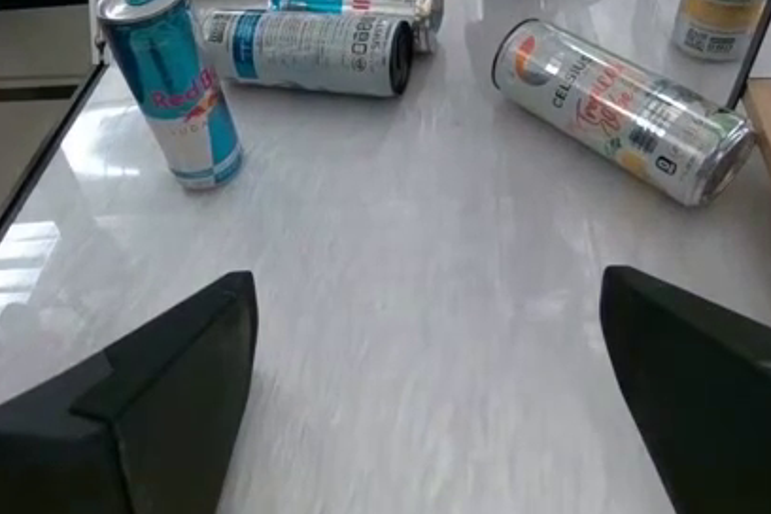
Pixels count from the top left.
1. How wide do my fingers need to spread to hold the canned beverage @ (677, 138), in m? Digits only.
0.054
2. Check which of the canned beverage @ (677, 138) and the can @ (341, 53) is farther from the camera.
can
